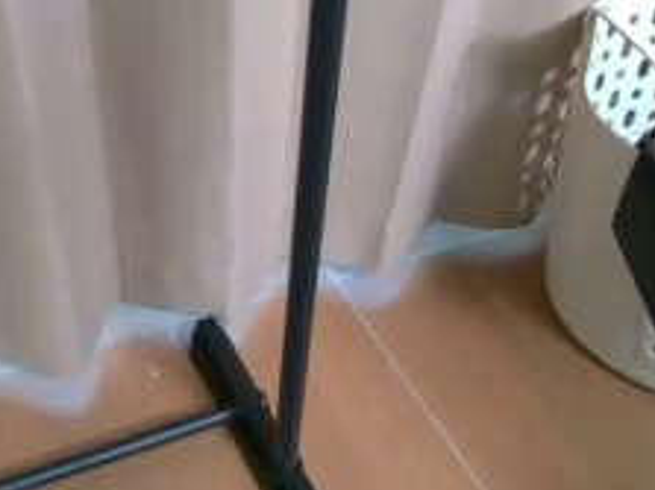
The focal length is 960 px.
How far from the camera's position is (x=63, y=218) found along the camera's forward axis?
84.0 cm

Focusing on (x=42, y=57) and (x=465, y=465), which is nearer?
(x=42, y=57)

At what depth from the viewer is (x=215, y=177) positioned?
0.91 metres

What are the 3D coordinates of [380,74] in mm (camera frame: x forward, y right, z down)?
(953, 48, -168)

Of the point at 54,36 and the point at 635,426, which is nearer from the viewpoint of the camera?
the point at 54,36

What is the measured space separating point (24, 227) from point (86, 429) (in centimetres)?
25.6

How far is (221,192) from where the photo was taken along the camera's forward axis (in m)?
0.92

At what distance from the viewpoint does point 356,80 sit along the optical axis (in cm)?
96.0

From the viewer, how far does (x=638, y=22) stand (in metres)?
1.10

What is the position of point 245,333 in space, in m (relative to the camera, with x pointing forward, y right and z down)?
(1.086, -0.097, 0.098)

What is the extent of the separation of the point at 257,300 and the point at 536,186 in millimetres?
350

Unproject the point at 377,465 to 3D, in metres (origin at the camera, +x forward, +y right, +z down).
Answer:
(0.973, 0.045, 0.218)

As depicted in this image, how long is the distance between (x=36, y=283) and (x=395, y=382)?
403 mm

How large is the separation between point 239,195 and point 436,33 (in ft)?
0.78

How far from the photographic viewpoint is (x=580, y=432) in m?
1.03

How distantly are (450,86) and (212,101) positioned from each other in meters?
0.29

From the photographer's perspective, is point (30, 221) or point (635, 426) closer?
point (30, 221)

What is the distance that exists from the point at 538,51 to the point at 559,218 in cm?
17.9

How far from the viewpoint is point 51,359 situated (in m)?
0.94

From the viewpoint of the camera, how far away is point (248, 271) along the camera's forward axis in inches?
40.63

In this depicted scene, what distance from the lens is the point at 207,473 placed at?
0.94 metres
